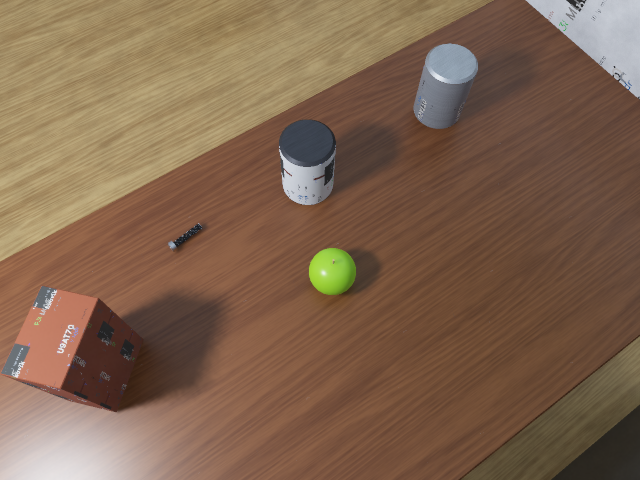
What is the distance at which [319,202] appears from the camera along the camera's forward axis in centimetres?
78.9

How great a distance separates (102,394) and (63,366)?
0.102 meters

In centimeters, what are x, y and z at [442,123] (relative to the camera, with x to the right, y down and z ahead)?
(18.7, -17.8, 83.5)

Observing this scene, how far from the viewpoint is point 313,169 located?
70.3 centimetres

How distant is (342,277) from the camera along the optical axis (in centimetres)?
69.1

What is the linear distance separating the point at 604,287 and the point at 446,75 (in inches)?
14.21

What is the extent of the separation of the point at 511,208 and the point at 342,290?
0.943 ft

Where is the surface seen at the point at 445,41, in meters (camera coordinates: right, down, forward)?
(0.213, -0.337, 0.929)

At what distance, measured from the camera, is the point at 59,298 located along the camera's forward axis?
1.825ft

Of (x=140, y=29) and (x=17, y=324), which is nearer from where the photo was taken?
(x=17, y=324)

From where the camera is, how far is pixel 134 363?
692mm

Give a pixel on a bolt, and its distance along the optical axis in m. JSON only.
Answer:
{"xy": [184, 237], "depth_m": 0.756}

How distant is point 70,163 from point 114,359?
3.556 ft

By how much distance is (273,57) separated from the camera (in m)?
1.714

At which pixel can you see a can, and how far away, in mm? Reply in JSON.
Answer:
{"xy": [444, 85], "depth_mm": 761}

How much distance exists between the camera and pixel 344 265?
27.34 inches

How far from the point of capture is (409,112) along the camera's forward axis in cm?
86.5

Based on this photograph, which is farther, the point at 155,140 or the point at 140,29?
the point at 140,29

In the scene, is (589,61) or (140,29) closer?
(589,61)
